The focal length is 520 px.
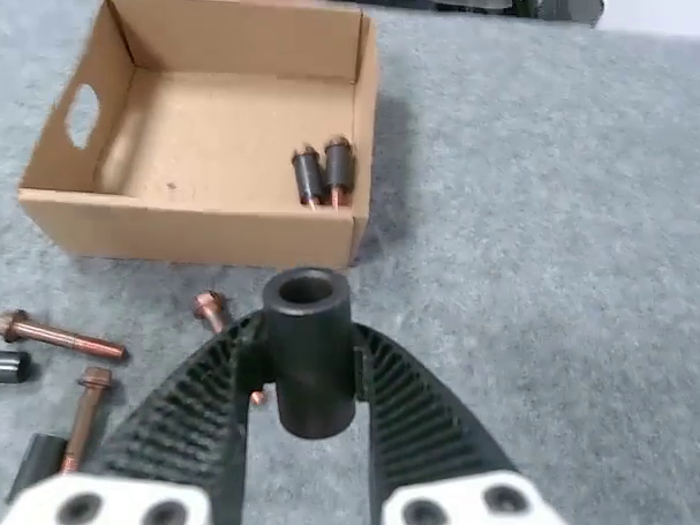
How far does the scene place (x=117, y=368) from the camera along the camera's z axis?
305 mm

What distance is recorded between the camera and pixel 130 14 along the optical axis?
37.0 cm

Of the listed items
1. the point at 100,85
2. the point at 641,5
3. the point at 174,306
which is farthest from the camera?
the point at 641,5

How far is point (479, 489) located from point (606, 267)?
303 millimetres

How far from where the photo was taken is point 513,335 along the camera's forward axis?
0.32 m

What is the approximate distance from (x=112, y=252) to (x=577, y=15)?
0.94 m

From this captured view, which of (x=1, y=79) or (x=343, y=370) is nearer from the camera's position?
(x=343, y=370)

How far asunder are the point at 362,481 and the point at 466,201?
0.636ft

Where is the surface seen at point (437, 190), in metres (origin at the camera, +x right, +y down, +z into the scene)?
(0.062, -0.050, 0.367)

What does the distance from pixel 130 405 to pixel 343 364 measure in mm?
220

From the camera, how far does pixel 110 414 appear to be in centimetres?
29.4

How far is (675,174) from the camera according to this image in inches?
14.86

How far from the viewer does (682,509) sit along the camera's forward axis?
0.914 ft

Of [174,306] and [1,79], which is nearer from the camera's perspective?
[174,306]

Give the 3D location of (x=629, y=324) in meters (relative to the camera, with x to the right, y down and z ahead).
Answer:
(0.171, 0.038, 0.325)

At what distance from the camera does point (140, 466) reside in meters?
0.08

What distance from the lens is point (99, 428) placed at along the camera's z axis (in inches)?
11.42

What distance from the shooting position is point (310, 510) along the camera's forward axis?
27.3 centimetres

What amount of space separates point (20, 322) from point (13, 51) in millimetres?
261

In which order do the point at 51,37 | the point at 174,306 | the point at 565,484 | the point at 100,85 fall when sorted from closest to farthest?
the point at 565,484
the point at 174,306
the point at 100,85
the point at 51,37

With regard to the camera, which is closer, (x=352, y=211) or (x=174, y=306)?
(x=352, y=211)

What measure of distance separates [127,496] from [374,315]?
25.0cm

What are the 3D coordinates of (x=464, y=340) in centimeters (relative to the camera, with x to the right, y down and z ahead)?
(6.8, 4.7, 31.5)
